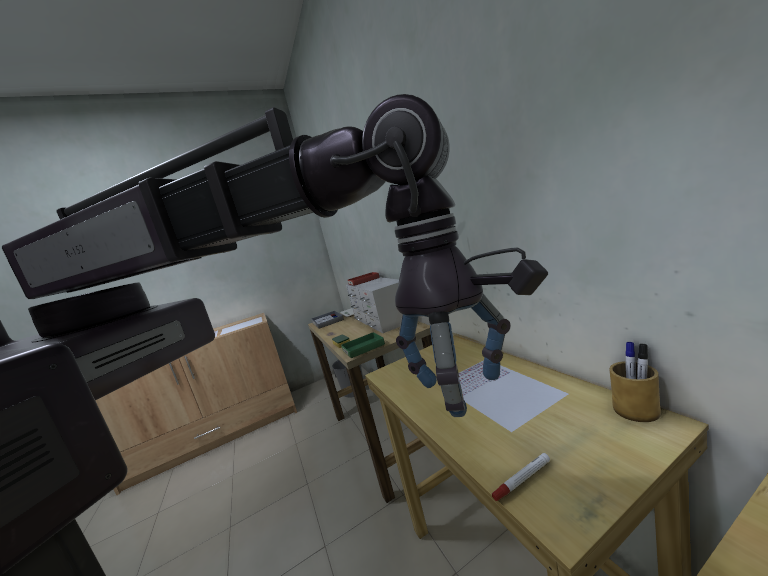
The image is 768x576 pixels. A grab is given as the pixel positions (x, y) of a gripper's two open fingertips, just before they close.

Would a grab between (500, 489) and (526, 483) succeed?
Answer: No

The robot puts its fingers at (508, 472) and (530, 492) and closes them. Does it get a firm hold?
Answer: Yes

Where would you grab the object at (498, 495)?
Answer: [[514, 465], [540, 488]]

